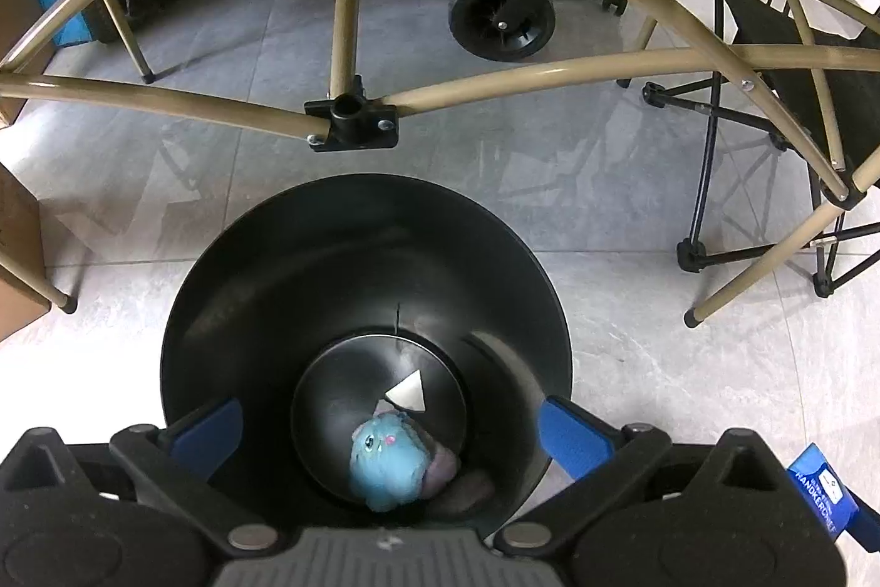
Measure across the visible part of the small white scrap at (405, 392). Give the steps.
True span ~ 4.0 cm
Endpoints: (384, 395), (423, 390)
Span in the image = sqrt((423 - 384)**2 + (395 - 390)**2) = 39 px
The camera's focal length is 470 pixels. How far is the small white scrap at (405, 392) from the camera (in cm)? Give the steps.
Distance = focal length * true span / span in the image = 470 * 4.0 / 39 = 48.2 cm
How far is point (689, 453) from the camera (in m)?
0.080
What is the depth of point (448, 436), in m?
0.466
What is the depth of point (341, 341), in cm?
50.0
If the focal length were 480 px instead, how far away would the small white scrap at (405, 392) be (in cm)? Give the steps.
Distance = focal length * true span / span in the image = 480 * 4.0 / 39 = 49.2 cm
